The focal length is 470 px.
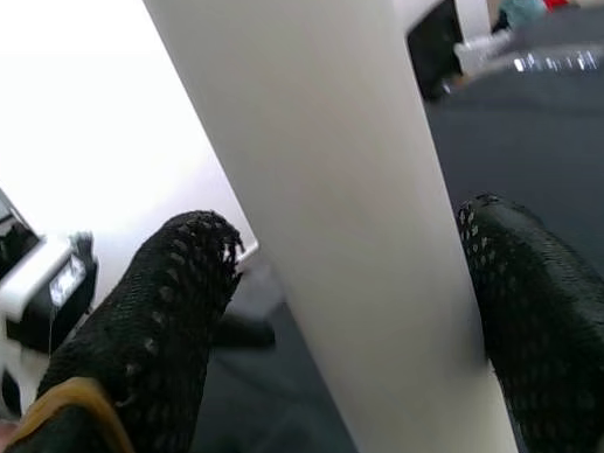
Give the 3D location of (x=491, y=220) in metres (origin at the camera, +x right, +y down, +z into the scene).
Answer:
(0.033, -0.001, 0.083)

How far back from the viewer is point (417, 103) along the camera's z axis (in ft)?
0.222

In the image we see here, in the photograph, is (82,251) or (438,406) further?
(82,251)

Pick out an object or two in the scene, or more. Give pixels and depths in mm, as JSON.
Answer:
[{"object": "leg", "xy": [337, 221], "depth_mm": 67}]

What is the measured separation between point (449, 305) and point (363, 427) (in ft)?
0.099

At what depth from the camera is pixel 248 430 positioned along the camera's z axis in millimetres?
289

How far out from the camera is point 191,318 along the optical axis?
2.89 inches

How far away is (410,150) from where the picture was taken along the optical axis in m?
0.067

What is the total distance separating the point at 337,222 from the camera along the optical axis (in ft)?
0.222

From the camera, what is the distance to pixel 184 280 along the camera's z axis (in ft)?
0.248

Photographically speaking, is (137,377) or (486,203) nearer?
(137,377)

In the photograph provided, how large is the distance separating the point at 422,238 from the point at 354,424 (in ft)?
0.132

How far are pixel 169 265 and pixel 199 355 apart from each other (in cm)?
1.5

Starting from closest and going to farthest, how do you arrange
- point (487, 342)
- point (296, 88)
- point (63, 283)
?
point (296, 88), point (487, 342), point (63, 283)

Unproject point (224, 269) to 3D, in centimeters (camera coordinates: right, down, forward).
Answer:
(-1.5, 0.8, 9.2)

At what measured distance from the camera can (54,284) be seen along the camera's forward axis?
0.697 feet

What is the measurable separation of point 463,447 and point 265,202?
0.057 meters

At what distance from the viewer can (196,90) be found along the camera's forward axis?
0.210 ft
